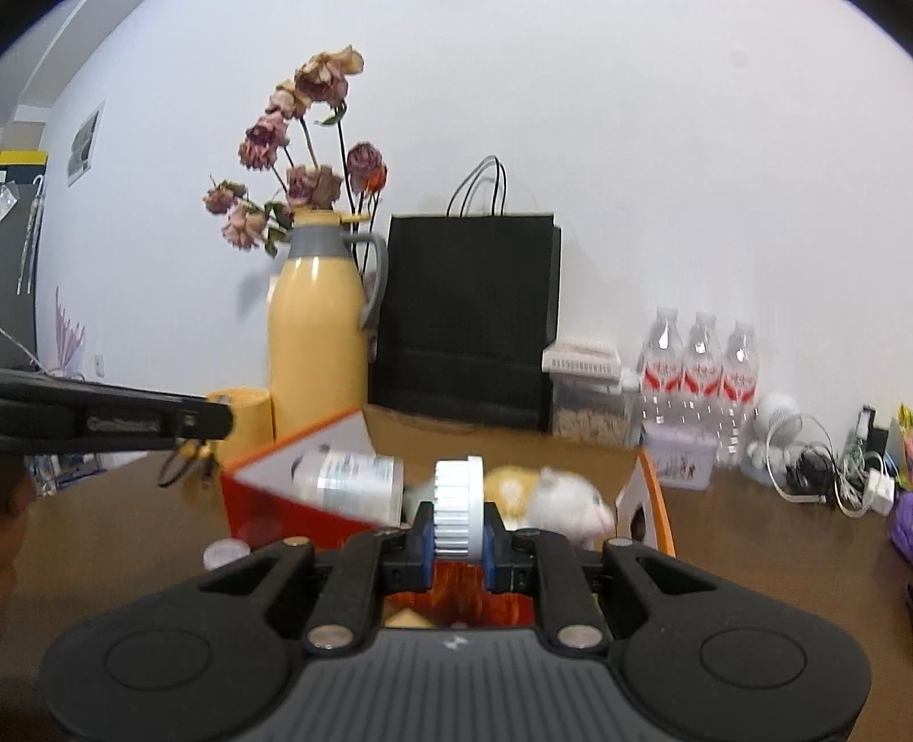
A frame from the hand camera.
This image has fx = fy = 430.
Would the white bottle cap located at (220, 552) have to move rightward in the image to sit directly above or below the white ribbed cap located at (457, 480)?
yes
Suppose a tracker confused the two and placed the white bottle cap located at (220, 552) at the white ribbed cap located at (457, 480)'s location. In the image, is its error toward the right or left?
right
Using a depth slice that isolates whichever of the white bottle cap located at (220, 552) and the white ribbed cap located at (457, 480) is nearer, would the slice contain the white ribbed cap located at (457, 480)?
yes
